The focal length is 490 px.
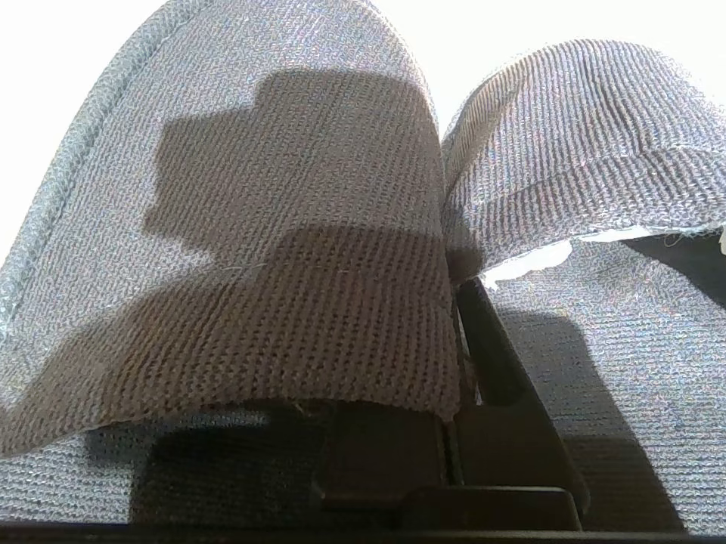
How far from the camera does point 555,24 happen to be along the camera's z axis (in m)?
0.449

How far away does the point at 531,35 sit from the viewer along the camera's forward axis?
44.0 cm

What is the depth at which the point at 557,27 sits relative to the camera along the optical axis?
0.428 m

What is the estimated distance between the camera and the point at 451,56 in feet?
1.522

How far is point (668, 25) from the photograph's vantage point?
441mm

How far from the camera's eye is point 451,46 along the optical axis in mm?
462
